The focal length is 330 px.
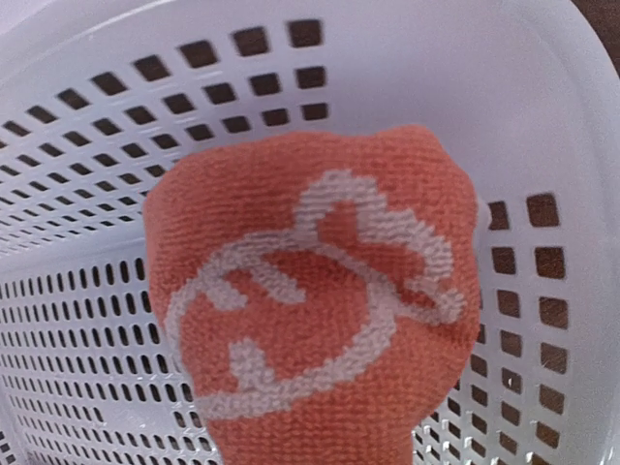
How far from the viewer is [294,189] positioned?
2.37 inches

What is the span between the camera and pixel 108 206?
0.115 m

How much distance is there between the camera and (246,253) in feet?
0.205

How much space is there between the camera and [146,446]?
151 mm

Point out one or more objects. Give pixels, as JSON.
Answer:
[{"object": "peach-orange bunny-print towel", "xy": [310, 310]}]

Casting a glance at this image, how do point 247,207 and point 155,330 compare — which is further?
point 155,330

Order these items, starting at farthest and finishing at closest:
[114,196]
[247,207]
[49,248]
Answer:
[49,248] > [114,196] > [247,207]

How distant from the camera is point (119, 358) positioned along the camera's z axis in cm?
15.0

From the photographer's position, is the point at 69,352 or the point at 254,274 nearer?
the point at 254,274

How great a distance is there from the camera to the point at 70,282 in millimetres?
151

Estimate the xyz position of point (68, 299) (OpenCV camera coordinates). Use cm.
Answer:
(-14.3, 4.0, 15.1)

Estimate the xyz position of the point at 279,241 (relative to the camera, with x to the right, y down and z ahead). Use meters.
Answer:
(-0.007, 0.002, 0.062)

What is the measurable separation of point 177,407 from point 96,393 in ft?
0.195

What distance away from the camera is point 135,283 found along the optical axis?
14.7 cm

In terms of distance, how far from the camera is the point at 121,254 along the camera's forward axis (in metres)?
0.145

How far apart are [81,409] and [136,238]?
12.7cm

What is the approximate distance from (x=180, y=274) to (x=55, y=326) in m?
0.166

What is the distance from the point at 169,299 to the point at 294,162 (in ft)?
0.127
